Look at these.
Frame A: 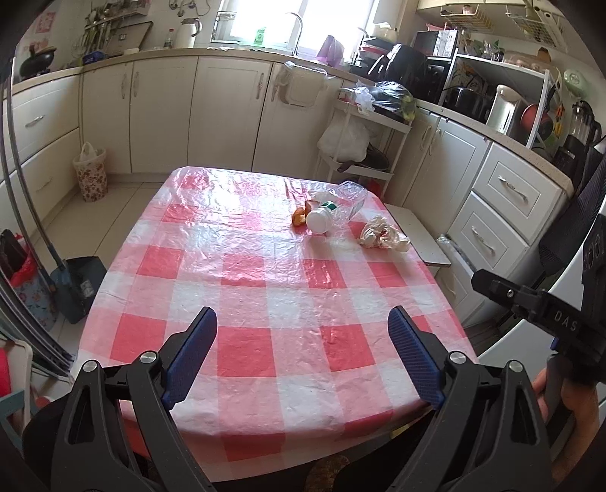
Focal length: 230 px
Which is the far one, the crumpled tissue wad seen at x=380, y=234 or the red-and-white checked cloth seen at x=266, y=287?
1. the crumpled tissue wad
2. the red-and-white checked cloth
1.
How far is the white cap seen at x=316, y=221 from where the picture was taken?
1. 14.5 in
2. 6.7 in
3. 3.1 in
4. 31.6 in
1.
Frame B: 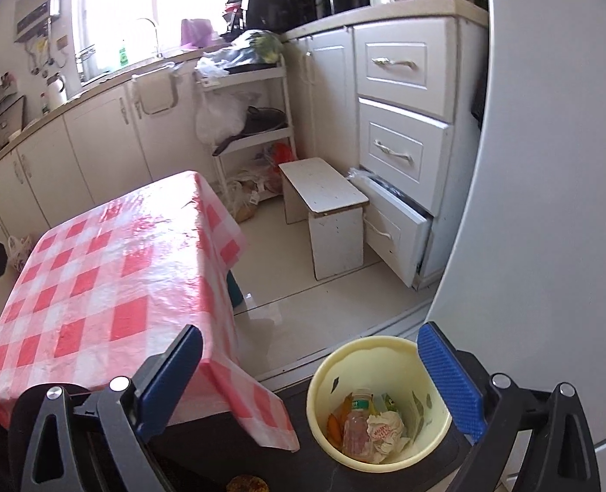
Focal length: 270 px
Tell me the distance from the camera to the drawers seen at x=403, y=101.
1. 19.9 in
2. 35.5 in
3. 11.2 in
1.
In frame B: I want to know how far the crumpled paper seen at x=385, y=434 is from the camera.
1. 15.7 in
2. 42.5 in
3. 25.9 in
1.
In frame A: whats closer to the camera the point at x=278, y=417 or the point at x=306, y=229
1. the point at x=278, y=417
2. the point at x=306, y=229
1.
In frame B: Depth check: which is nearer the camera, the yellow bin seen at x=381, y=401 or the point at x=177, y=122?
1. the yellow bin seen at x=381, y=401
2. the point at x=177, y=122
1.
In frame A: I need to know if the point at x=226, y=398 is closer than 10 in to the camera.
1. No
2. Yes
2.
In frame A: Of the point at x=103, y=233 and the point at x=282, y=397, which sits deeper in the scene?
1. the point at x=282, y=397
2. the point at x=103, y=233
2.
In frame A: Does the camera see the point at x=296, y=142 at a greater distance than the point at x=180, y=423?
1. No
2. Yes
2.
